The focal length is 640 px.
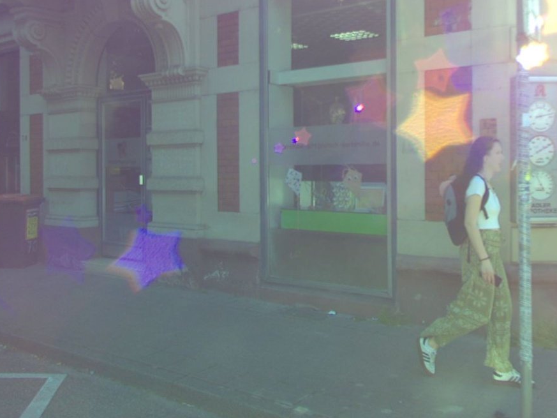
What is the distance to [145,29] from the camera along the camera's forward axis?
28.6ft

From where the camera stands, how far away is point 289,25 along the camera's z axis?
286 inches

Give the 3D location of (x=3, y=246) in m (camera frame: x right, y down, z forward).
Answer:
(-3.96, 0.53, 8.89)

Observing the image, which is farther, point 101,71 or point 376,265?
point 101,71

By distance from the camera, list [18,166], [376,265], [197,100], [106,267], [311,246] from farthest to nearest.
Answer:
[18,166], [106,267], [197,100], [311,246], [376,265]

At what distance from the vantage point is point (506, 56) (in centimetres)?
549

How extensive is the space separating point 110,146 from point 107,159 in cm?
24

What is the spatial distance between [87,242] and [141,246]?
870 mm

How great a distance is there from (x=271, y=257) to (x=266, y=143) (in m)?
1.22

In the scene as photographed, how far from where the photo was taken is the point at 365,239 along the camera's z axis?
21.2ft

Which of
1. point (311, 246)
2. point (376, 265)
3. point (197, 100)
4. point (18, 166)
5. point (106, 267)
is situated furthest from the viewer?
point (18, 166)

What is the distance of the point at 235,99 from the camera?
7.20 meters

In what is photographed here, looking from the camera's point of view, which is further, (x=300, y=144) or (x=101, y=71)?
(x=101, y=71)

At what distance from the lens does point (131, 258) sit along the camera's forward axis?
8.74m

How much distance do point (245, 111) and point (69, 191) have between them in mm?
3285

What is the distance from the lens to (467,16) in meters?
5.66

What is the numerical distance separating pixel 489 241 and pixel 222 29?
4165 millimetres

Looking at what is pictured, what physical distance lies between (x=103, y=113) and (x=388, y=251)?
4.71m

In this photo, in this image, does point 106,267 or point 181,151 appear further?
point 106,267

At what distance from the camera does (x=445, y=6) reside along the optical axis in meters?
5.78

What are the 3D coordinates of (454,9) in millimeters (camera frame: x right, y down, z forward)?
(1556, -1731, 5739)

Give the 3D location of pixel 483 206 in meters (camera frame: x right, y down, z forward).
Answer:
(1.36, -0.02, 4.43)

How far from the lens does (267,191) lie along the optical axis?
23.1ft
